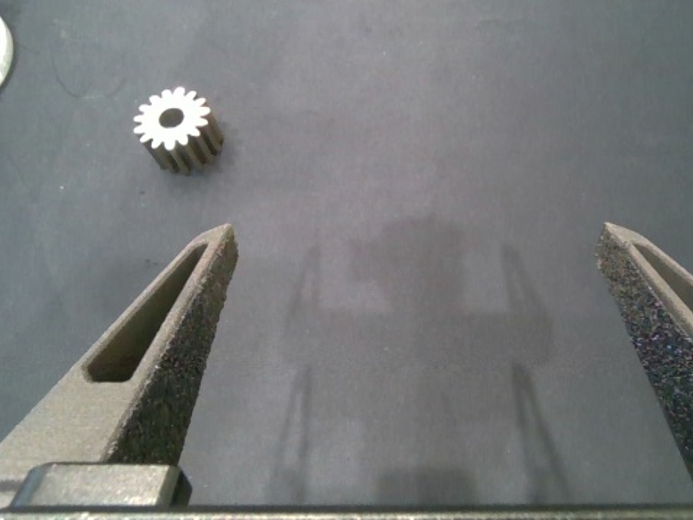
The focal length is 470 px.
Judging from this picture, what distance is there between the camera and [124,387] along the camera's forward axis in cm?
7.7

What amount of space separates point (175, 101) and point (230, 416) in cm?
17.4

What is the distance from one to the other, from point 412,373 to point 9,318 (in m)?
0.21

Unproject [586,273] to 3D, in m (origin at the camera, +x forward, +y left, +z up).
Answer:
(0.234, -0.124, -0.007)

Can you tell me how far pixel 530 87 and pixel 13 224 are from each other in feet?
1.03

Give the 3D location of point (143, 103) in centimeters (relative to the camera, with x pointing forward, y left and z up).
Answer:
(30.3, 12.8, 9.9)

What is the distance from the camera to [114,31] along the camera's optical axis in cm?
33.2

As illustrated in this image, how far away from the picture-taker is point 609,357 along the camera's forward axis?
0.713ft

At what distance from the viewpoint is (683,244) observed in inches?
9.28

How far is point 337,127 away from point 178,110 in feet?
0.30

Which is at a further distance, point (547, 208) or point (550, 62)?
point (550, 62)

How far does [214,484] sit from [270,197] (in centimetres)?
14.8

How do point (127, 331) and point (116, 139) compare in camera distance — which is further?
point (116, 139)

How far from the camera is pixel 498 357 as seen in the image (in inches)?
8.74

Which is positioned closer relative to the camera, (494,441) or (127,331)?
(127,331)

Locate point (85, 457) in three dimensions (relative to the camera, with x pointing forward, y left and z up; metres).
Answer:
(0.066, 0.036, -0.027)

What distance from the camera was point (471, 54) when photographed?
0.978 ft

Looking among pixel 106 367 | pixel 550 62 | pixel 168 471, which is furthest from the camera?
pixel 550 62

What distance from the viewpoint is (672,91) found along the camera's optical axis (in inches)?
10.81

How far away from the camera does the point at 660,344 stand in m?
0.09

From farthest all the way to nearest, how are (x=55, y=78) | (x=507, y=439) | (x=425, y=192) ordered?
(x=55, y=78) → (x=425, y=192) → (x=507, y=439)

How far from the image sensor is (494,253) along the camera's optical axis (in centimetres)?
24.3

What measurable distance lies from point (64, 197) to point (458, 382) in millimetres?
244
